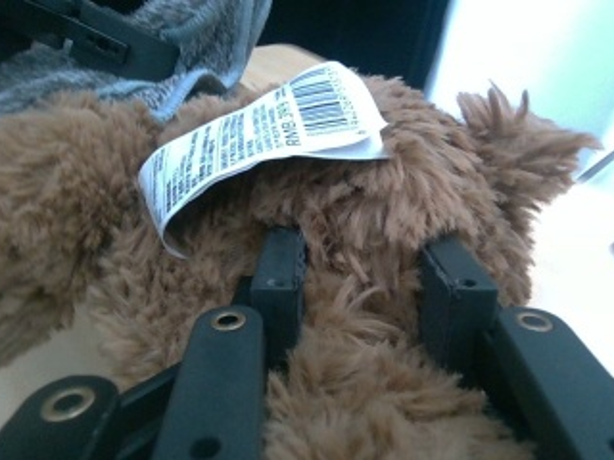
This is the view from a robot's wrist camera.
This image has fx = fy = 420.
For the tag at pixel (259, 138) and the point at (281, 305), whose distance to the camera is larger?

the tag at pixel (259, 138)

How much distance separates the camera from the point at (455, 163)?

108 millimeters

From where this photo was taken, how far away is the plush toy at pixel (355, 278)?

94 millimeters

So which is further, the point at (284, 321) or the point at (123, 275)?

the point at (123, 275)

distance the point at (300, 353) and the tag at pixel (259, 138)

54 millimeters

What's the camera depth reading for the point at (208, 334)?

71 millimeters

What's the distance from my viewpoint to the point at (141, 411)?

65 millimeters

